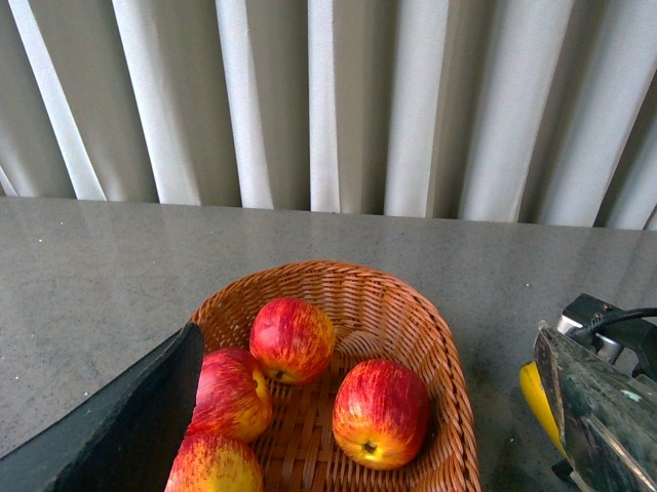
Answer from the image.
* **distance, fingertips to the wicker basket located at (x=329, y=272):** 0.336 m
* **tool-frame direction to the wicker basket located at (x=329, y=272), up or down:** down
